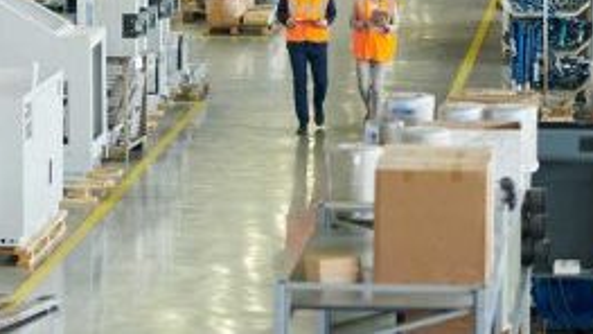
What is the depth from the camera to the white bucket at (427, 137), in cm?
1166.4
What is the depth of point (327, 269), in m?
10.64
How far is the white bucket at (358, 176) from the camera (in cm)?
1137.5
